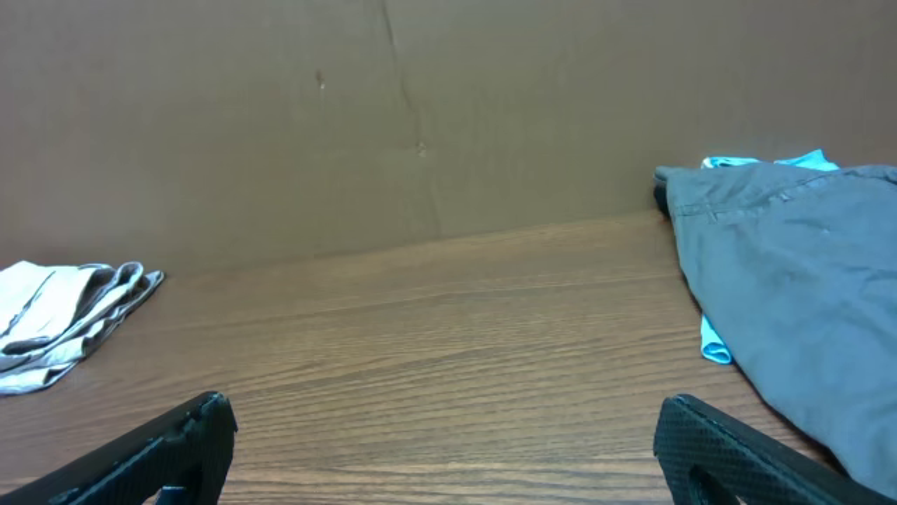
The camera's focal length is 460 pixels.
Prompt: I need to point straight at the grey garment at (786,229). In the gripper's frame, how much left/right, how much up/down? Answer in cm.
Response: right 30.2 cm / down 7.7 cm

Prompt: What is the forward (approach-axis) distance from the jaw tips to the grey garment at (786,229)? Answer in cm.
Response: about 30.1 cm

